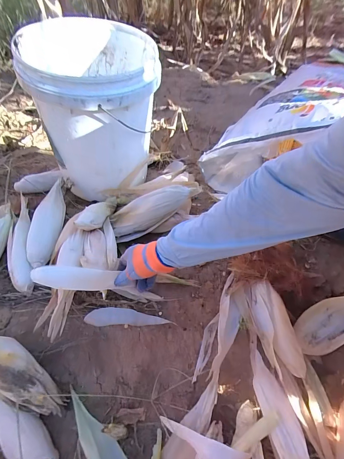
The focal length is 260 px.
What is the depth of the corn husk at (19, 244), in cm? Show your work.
Edge pixels: (21, 193), (26, 294)
Real span ≈ 24.9 cm
Span in the image = sqrt((26 - 21)^2 + (294 - 193)^2) = 101 px
Depth = focal length * real span / span in the image = 260 * 24.9 / 101 = 64.1 cm
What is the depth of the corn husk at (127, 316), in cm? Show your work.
Edge pixels: (84, 321), (168, 320)
Real span ≈ 17.4 cm
Span in the image = sqrt((168 - 84)^2 + (321 - 320)^2) = 84 px
Depth = focal length * real span / span in the image = 260 * 17.4 / 84 = 53.9 cm
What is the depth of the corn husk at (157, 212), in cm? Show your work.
Edge pixels: (117, 241), (201, 187)
Real span ≈ 23.4 cm
Span in the image = sqrt((201 - 117)^2 + (241 - 187)^2) = 100 px
Depth = focal length * real span / span in the image = 260 * 23.4 / 100 = 60.8 cm
